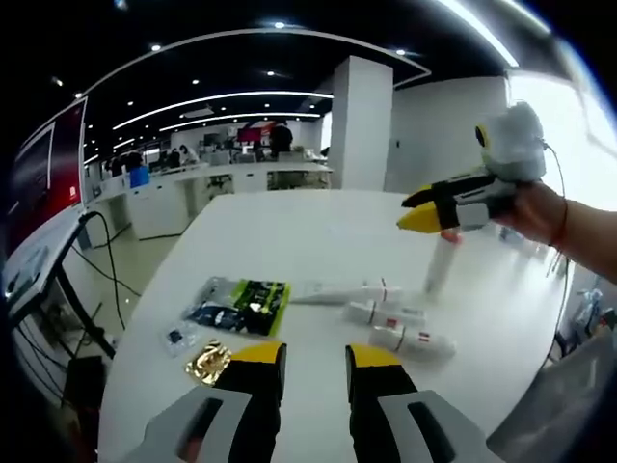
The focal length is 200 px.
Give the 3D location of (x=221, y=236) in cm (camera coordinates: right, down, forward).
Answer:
(-26.8, -3.9, 52.5)

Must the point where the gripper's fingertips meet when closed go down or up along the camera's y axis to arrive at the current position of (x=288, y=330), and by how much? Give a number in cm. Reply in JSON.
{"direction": "down", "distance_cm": 6.0}

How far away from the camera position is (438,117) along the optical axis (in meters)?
2.036

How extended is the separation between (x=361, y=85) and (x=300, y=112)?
3557 mm

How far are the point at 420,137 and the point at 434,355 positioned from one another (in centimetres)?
324.9

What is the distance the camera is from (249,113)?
15.152ft

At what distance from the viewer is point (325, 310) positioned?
0.307 metres

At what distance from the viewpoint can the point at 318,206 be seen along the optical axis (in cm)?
79.6

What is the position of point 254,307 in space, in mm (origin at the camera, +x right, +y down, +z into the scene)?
(-98, 88, 301)

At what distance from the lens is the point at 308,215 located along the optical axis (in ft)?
2.295

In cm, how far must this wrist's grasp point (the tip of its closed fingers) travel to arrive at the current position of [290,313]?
18.2

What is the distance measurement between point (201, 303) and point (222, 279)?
74 mm

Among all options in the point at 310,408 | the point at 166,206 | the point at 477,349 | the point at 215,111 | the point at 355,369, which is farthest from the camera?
the point at 215,111

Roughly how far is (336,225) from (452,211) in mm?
472

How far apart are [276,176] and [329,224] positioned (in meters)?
2.796

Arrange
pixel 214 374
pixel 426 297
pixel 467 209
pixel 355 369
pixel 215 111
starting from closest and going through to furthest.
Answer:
pixel 355 369
pixel 467 209
pixel 214 374
pixel 426 297
pixel 215 111

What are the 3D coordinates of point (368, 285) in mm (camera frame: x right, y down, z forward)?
(83, 55, 321)

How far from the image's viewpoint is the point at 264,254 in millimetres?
452

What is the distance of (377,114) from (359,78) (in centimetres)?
58.6

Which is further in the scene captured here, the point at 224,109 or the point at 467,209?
the point at 224,109

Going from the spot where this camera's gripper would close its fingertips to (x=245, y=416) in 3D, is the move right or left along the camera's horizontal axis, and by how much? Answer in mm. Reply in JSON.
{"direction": "left", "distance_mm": 22}

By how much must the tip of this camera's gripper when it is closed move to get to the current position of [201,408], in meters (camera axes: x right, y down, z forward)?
(-0.037, 0.004, -0.078)

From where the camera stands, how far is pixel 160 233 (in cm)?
213.2

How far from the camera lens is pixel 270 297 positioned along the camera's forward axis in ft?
1.064

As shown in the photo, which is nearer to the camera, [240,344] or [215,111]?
[240,344]

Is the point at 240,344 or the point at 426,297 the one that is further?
the point at 426,297

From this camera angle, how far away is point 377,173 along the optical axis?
2719mm
